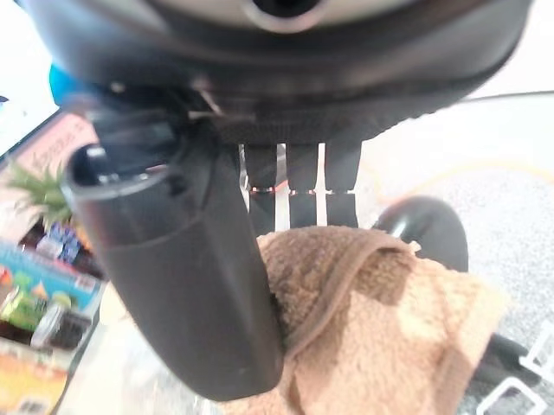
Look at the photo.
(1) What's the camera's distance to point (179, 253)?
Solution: Estimated at 4.9 cm.
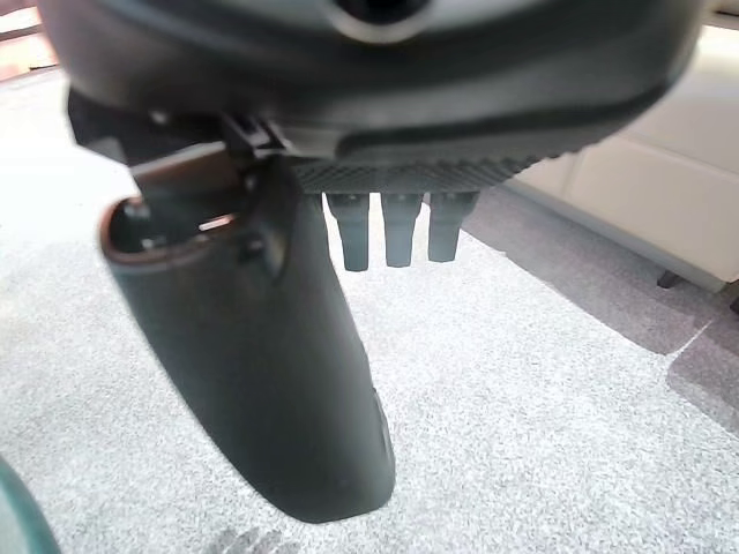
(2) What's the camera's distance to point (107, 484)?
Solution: Estimated at 44.7 cm.
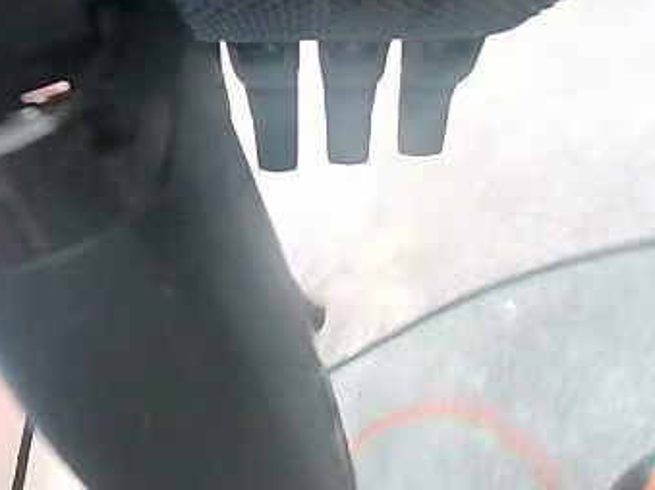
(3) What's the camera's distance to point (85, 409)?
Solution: Estimated at 6.4 cm.
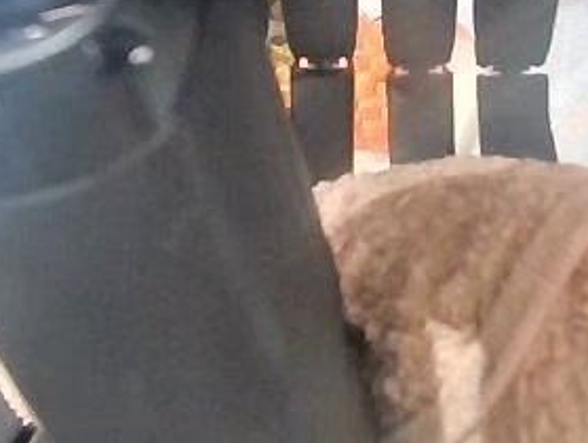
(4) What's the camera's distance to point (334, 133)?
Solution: Estimated at 13.1 cm.
